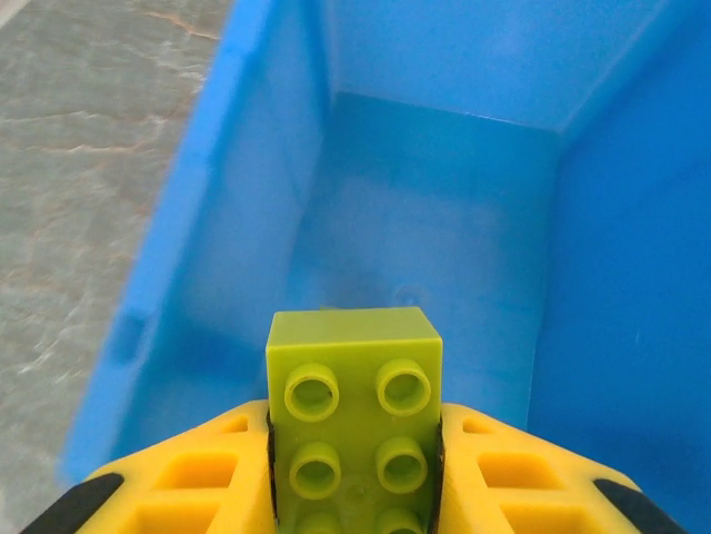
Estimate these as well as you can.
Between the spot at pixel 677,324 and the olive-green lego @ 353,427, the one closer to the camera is the olive-green lego @ 353,427.
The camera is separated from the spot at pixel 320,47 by 19.3 centimetres.
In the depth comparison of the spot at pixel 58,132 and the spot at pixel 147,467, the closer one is the spot at pixel 147,467.
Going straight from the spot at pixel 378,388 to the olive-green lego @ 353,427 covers 1.0 centimetres.
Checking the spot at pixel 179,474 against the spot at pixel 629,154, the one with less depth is the spot at pixel 179,474.
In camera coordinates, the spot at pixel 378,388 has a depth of 7.5 centimetres.
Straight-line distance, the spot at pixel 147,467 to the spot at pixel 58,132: 24.8 centimetres.
